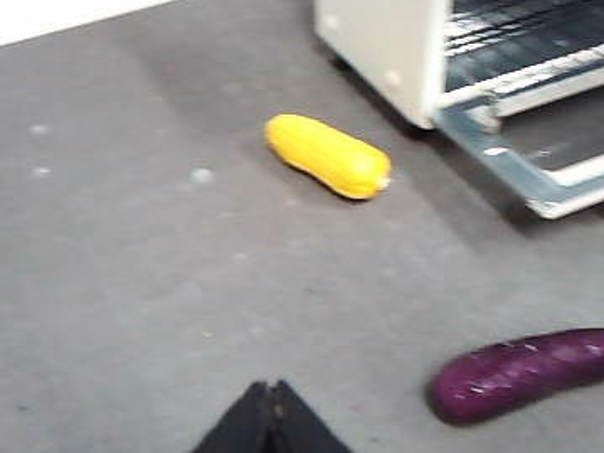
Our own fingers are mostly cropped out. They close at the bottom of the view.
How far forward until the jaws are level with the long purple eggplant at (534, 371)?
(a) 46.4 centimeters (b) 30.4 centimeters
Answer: (b)
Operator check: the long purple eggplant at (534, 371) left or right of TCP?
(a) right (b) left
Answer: (a)
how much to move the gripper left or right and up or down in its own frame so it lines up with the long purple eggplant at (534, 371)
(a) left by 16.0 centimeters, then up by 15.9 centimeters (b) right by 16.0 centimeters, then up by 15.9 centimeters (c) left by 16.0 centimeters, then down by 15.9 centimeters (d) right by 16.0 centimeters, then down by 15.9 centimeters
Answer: (d)
